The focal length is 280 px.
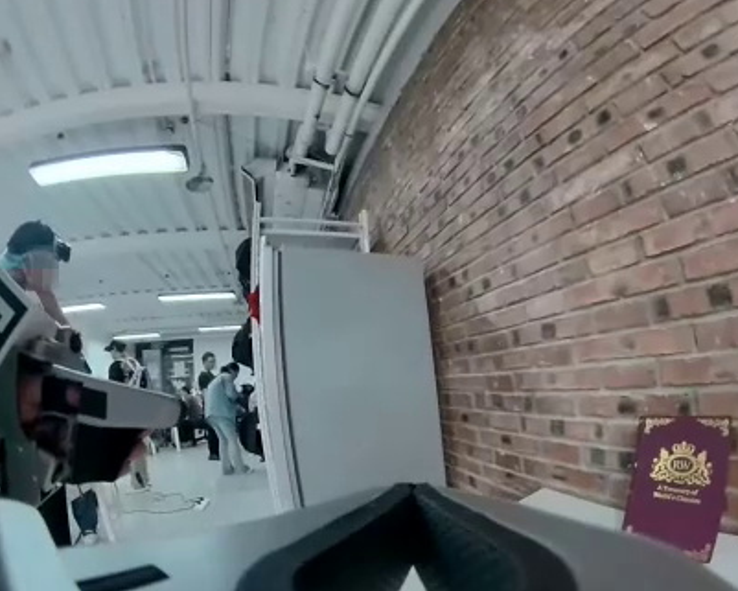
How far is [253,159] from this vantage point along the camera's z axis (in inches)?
90.17

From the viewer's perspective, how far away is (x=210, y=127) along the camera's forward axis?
6.174 ft

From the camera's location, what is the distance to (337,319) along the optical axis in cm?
84.6

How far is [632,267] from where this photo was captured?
15.15 inches

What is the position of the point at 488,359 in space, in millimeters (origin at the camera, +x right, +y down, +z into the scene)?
(351, 183, 749)

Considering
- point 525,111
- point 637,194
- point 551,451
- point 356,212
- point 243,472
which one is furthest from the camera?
point 243,472

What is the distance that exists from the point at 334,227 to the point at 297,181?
81.2cm

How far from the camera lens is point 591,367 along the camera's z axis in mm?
446

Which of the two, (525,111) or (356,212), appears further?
(356,212)

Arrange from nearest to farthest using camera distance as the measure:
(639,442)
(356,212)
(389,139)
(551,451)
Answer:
(639,442)
(551,451)
(389,139)
(356,212)

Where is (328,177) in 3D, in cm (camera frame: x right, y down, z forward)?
(-33.4, -94.8, 223.6)

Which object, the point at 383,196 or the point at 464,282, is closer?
the point at 464,282

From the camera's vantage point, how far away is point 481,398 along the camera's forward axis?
76.5 centimetres

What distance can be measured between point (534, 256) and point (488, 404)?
0.447m

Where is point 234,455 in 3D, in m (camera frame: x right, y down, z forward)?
(-1.627, 1.773, 2.779)

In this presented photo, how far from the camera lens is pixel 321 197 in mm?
2323

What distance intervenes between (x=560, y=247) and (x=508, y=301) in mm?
201

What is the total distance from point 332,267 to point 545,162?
0.662m

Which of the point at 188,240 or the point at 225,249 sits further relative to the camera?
the point at 225,249

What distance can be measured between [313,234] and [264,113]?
3.000ft

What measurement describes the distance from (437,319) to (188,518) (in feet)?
8.391

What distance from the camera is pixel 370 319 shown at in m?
0.881

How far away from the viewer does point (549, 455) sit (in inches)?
19.95
